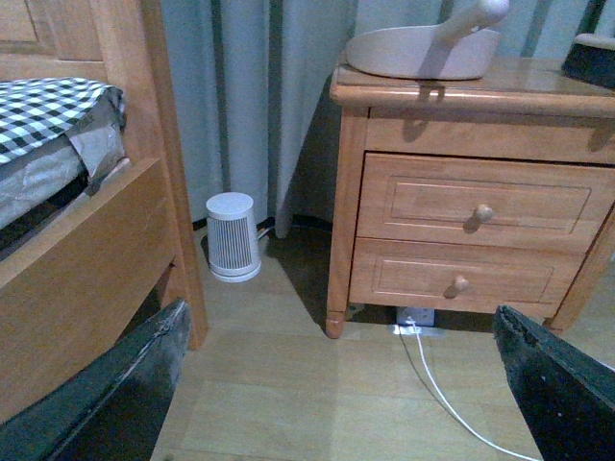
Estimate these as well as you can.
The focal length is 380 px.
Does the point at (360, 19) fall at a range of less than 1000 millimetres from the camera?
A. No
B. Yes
B. Yes
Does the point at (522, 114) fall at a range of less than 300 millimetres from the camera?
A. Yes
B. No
B. No
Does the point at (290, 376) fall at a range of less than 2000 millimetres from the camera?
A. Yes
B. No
A. Yes
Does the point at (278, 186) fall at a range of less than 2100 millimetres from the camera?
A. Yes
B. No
A. Yes
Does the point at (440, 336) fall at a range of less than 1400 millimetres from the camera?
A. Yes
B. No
A. Yes
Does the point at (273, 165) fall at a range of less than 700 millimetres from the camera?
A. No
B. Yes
A. No
